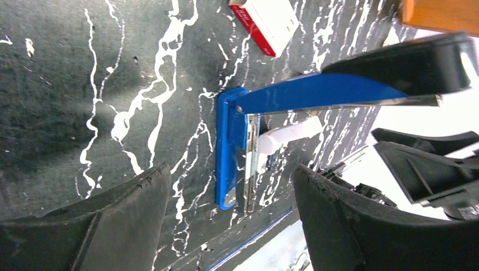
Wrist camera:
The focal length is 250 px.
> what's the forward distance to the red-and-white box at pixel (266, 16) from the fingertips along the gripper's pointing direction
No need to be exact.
approximately 12 cm
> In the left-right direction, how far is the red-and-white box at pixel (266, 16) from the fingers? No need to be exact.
right by 3 cm
